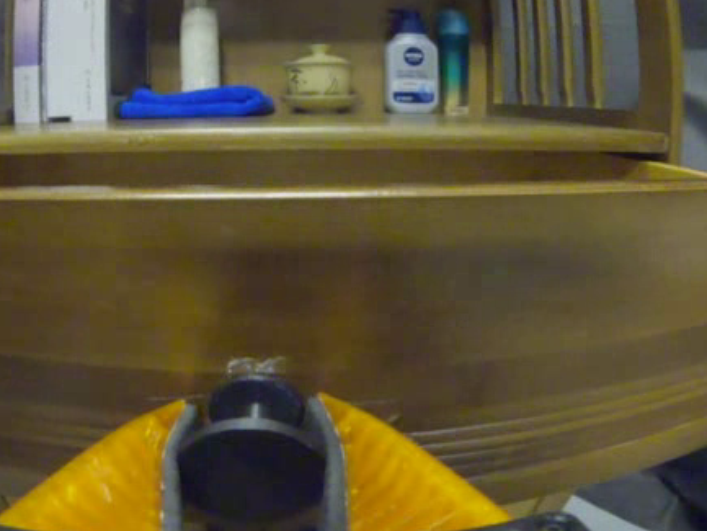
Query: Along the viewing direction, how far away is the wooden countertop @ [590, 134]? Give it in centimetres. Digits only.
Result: 29.7
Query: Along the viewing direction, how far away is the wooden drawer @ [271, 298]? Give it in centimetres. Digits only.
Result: 13.1
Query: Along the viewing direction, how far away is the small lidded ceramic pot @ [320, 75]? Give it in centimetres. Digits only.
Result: 50.3
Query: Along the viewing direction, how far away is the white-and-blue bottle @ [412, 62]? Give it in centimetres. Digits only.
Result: 54.5
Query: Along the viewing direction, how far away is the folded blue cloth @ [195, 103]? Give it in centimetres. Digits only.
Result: 43.6
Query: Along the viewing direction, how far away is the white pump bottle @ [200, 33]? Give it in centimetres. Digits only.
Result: 49.9
